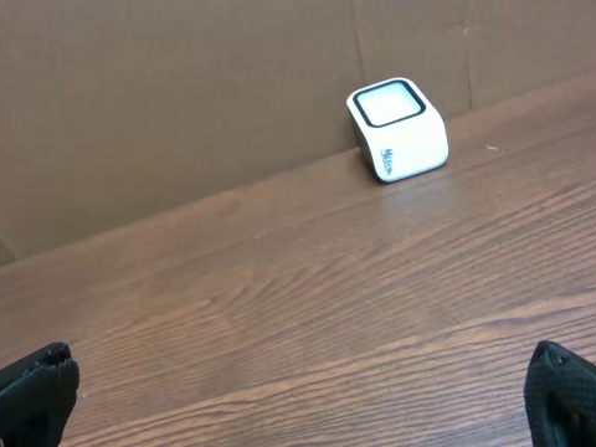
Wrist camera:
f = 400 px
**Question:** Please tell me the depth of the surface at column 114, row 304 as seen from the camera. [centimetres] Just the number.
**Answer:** 43.8

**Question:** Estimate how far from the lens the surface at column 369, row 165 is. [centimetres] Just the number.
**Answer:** 53.9

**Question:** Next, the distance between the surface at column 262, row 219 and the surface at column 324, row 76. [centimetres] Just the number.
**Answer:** 22.1

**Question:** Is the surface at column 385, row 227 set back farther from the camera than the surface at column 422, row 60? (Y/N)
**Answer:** N

